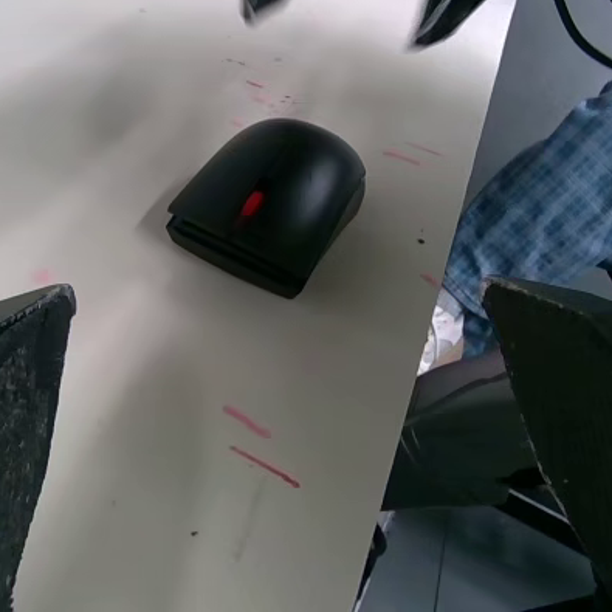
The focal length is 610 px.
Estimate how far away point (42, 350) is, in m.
0.088
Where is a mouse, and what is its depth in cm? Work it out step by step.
Position in the image: (268, 205)
Edge pixels: (212, 158), (331, 242)
Span in pixels = sqrt((331 - 212)**2 + (242 - 158)**2) = 146 px
Physical span ~ 5.8 cm
Depth = focal length * physical span / span in pixels = 610 * 5.8 / 146 = 24.2 cm
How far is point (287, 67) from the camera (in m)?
0.388
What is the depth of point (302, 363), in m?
0.206
